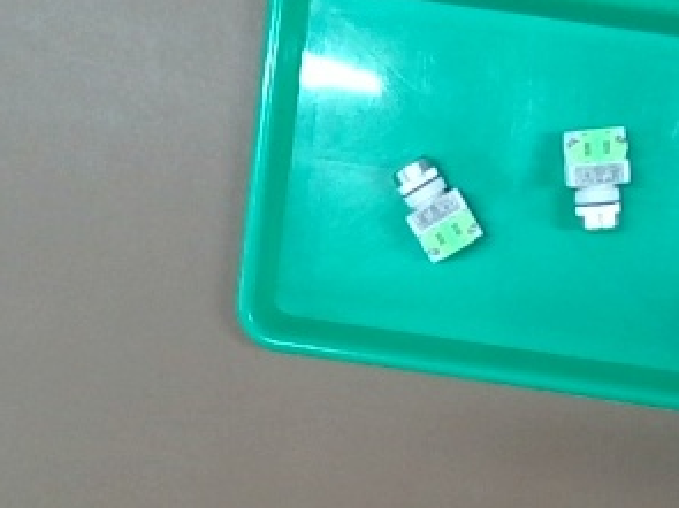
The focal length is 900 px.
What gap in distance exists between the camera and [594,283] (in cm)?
57.8

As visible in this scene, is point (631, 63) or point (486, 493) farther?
point (486, 493)

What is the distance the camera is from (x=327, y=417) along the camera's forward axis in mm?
608

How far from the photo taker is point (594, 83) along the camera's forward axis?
56.5 centimetres

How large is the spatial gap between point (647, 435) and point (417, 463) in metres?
0.158

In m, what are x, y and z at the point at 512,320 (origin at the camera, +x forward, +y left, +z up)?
(0.587, -0.115, -0.045)

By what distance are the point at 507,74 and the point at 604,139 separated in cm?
7.6

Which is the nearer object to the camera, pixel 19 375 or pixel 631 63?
pixel 631 63

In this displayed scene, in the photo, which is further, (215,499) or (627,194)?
(215,499)

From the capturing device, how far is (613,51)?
56.2 centimetres

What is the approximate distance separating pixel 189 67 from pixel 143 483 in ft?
0.939

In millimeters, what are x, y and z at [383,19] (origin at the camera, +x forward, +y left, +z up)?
(577, -29, 147)

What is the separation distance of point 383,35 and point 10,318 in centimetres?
31.5

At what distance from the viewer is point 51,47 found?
0.603m

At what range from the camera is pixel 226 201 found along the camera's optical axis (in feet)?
1.971

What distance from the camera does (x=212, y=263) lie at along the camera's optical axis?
60.6 centimetres

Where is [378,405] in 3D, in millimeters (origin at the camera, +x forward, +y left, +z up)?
(603, -27, -104)

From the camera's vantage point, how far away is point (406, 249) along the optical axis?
1.938 ft

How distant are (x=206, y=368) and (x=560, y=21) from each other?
32.5cm

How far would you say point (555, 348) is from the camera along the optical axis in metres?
0.585

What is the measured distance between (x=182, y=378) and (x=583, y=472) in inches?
11.12
